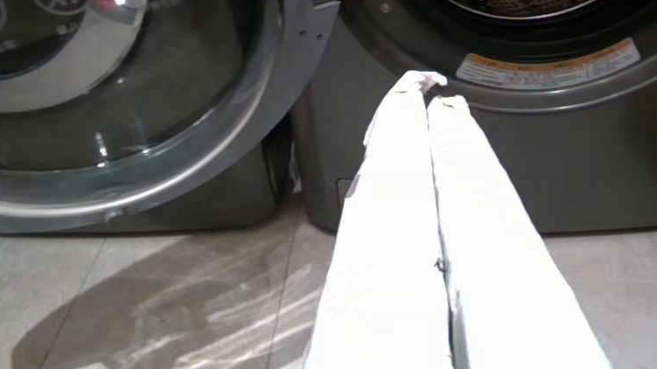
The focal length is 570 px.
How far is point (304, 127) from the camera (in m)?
0.824
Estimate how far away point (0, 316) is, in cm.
89.2
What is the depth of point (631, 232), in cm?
96.2
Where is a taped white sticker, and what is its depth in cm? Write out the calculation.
Location: (483, 71)
Opposite edges: (457, 76), (641, 59)
Span in the image = √((641 - 457)² + (76 - 59)²) = 185 px
Actual span ≈ 24.4 cm
Distance from the camera = focal length · actual span / span in the image = 570 · 24.4 / 185 = 75.2 cm
